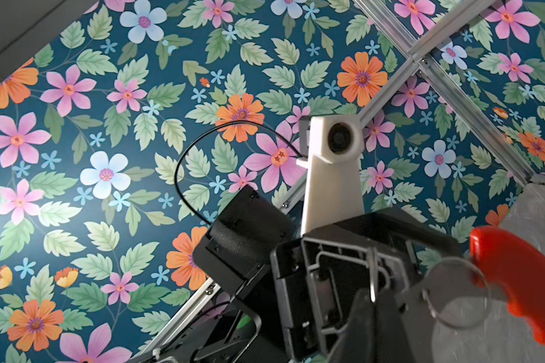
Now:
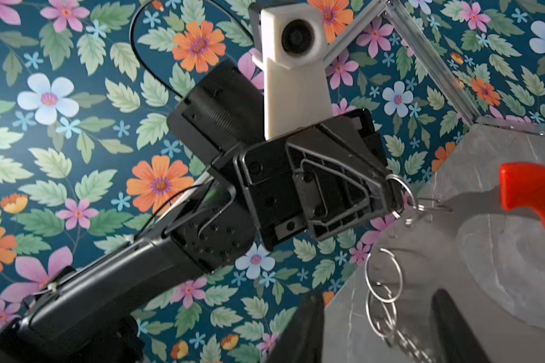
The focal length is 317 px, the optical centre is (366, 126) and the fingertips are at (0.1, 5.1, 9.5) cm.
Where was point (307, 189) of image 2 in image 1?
[321, 290]
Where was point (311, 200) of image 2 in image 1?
[325, 303]
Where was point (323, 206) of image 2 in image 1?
[338, 310]
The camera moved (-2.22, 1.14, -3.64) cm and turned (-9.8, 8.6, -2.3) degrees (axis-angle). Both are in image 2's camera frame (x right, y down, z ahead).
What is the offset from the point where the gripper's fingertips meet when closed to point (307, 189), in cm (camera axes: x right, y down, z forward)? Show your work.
Match in image 1: (321, 290)
Lens distortion: small
Without the rotation = (321, 290) rotated by (9.8, -8.6, 2.3) degrees = (271, 228)
Parallax in y = 228 - 189 = 39 px
Pixels from centre = 228 - 126 = 102 px
Depth = (focal length * move down - pixels from centre * move ahead) / parallax = (317 * 1.14 - 102 * (-3.64)) / 39 = (361.38 - (-371.28)) / 39 = 732.66 / 39 = 18.8 cm
Right of the camera: about -3.5 cm
Down from the camera: about 3.5 cm
Offset = (right, down, depth) - fingertips = (-3.5, 3.5, 18.8) - (0.1, 5.1, 9.5) = (-3.6, -1.6, 9.3) cm
Between the fingers? no
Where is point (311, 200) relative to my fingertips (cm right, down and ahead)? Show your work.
Match in image 1: (325, 303)
Lens distortion: small
Without the rotation = (325, 303) rotated by (9.8, -8.6, 2.3) degrees = (274, 239)
Parallax in y = 239 - 200 = 39 px
Pixels from centre = 239 - 126 = 113 px
Depth = (focal length * move down - pixels from centre * move ahead) / parallax = (317 * 1.14 - 113 * (-3.64)) / 39 = (361.38 - (-411.32)) / 39 = 772.7 / 39 = 19.8 cm
Right of the camera: about -3.4 cm
Down from the camera: about 4.3 cm
Offset = (right, down, depth) - fingertips = (-3.4, 4.3, 19.8) - (0.1, 5.1, 9.5) = (-3.5, -0.8, 10.3) cm
Between the fingers? no
